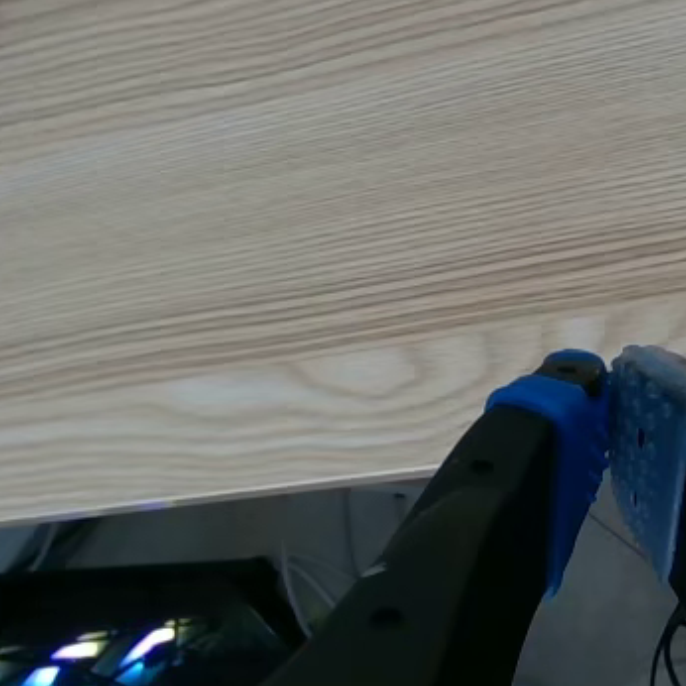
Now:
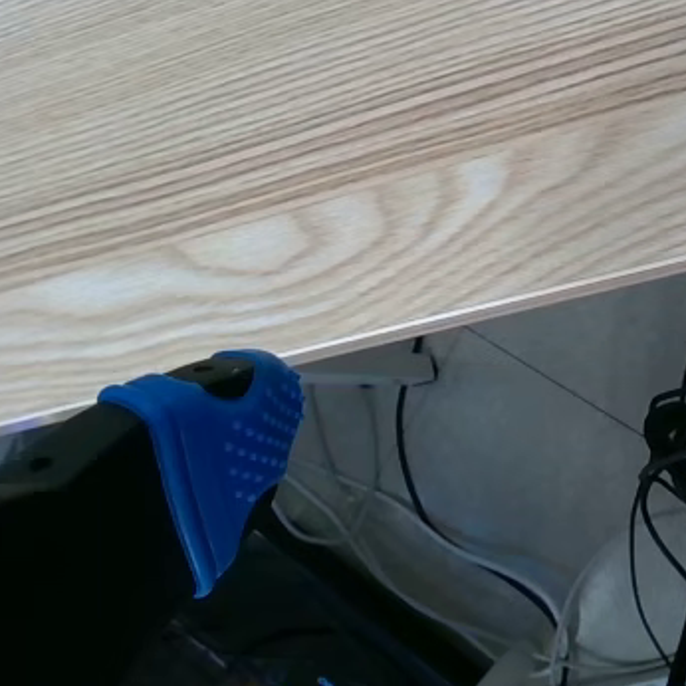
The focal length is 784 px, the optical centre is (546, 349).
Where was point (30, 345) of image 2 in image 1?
[148, 438]
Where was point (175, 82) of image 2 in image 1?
[315, 221]
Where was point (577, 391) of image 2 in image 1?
[609, 523]
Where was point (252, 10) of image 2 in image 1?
[391, 169]
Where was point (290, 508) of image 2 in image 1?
[307, 610]
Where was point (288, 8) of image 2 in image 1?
[423, 170]
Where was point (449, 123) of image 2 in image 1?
[554, 284]
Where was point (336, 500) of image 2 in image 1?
hidden
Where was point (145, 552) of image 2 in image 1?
on the gripper
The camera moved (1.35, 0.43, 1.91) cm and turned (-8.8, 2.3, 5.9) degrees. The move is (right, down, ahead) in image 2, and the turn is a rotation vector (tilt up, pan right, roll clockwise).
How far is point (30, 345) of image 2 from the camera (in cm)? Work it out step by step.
Match in image 1: (148, 438)
Lens distortion: too large to triangulate
Depth by eye ≈ 20.6 cm
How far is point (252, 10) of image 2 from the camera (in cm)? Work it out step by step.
Match in image 1: (391, 169)
Lens distortion: small
With the camera's turn undone = (391, 169) rotated by (8.8, -2.3, -5.9) degrees = (325, 54)
Shift in x = 325 - 252 = 73 px
Pixels from centre = 325 - 546 = -221 px
Depth = (focal length · move right - pixels from centre · move ahead) / shift = (784 · 1.35 - (-221) · 1.91) / 73 = (1058.4 - (-422.11)) / 73 = 1480.51 / 73 = 20.3 cm
